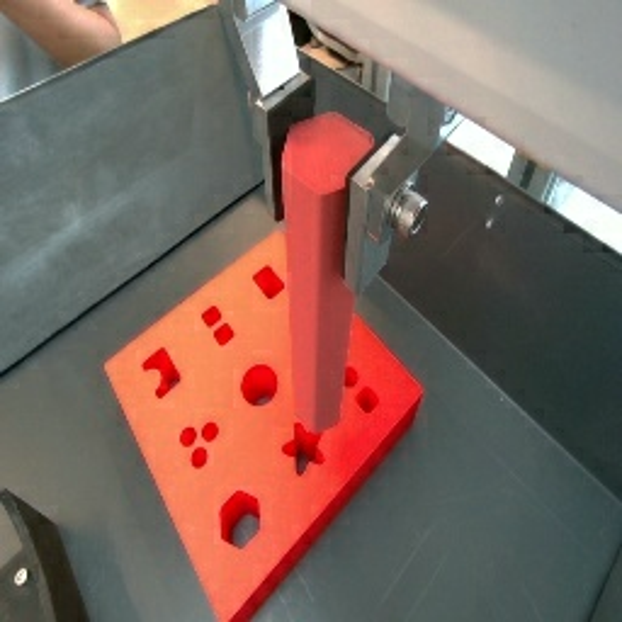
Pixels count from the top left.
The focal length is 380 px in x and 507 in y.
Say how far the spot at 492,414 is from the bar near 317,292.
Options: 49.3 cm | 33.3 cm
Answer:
33.3 cm
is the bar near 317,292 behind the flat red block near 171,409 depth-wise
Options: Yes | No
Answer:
No
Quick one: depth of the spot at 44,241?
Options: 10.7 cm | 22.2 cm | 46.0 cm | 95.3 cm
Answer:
46.0 cm
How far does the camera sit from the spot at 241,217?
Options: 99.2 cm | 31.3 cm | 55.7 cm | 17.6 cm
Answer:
55.7 cm
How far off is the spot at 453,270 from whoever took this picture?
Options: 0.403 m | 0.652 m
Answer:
0.403 m
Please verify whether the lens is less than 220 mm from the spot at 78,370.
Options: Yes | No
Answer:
No
